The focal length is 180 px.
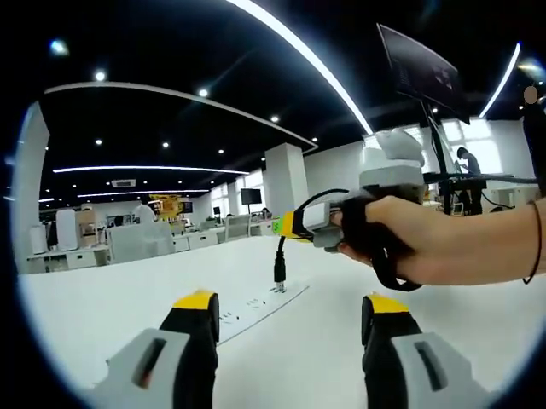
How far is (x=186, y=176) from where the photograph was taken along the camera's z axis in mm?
5102

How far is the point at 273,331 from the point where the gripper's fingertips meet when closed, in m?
0.069

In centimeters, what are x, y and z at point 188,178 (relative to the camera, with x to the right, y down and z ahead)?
(-325.0, -103.1, 527.7)

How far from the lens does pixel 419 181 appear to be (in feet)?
0.430

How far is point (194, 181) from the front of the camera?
17.904 ft

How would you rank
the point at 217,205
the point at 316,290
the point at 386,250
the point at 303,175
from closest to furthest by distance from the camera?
the point at 386,250 → the point at 316,290 → the point at 303,175 → the point at 217,205

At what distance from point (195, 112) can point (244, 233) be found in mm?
2321

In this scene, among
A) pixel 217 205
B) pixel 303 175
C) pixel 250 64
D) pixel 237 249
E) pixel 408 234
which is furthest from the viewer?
pixel 217 205

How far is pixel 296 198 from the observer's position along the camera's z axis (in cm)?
403.4

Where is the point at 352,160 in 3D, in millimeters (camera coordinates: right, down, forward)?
(1775, -1323, 4514)

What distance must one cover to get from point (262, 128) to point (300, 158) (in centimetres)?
130.7

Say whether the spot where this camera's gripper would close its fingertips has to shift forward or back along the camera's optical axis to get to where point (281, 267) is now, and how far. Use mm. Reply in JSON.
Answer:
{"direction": "forward", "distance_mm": 92}

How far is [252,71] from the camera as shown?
1.924 metres

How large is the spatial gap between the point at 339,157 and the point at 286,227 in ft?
16.427

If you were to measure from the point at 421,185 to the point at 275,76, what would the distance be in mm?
2772

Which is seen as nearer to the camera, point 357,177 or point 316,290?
point 316,290

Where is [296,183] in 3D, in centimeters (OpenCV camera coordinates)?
(21.8, -59.8, 412.3)

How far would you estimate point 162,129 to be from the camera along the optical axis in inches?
106.60

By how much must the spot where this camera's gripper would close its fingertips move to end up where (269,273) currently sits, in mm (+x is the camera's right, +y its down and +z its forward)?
(-31, 69, 194)

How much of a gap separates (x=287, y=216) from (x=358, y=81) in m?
3.071

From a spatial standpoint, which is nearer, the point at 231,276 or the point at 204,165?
the point at 231,276

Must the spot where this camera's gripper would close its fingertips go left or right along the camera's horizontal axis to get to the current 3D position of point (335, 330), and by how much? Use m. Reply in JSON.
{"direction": "right", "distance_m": 0.047}

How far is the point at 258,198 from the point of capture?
4.087 metres

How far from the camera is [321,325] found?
0.145 meters

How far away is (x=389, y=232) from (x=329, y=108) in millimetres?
3630

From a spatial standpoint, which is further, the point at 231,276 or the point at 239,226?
the point at 239,226

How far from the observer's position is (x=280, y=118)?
10.880 ft
